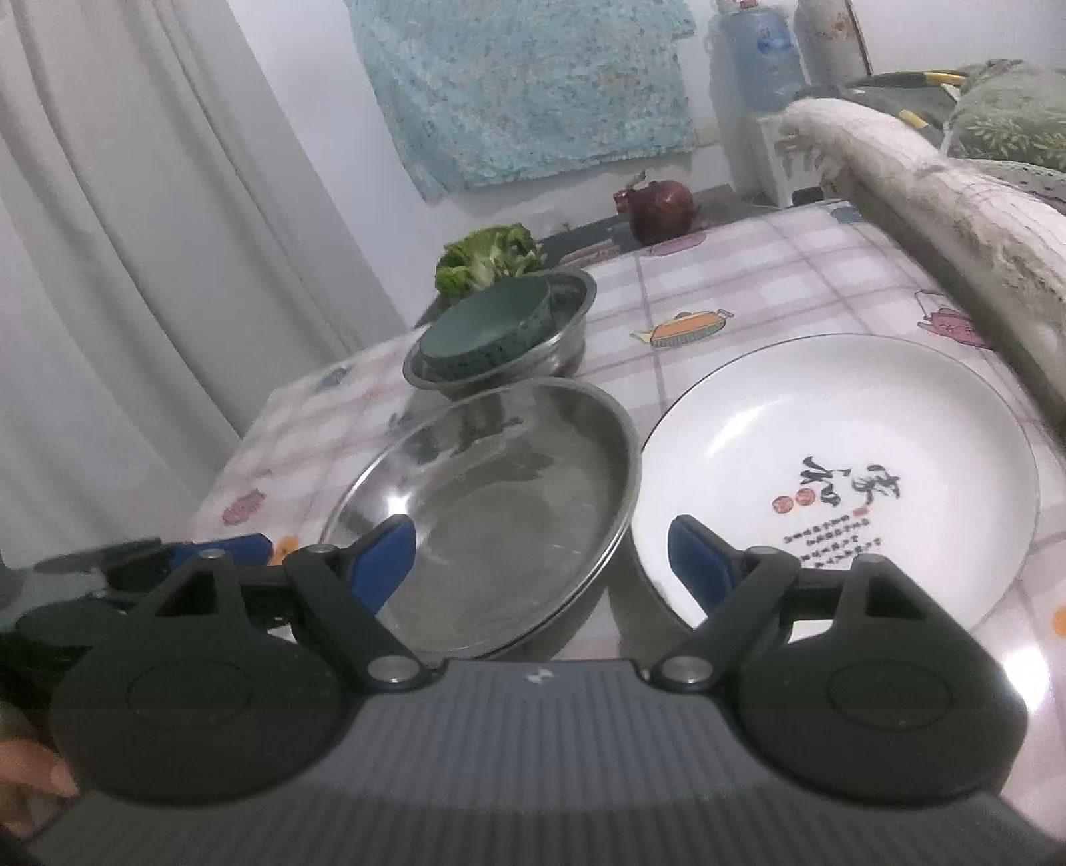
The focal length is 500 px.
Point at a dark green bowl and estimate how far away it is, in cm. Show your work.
Location: (479, 344)
Edges: (424, 361), (550, 298)
Size in pixels = √((550 − 424)² + (361 − 298)²) = 141 px
Actual size ≈ 10.3 cm
Depth = focal length × actual size / size in pixels = 500 × 10.3 / 141 = 36.5 cm
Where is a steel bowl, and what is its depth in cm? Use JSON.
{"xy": [516, 488], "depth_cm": 29.0}
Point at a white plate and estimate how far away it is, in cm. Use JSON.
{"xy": [857, 404], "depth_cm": 21.5}
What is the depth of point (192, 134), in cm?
123.0
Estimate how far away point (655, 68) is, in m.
1.56
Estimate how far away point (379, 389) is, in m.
0.51
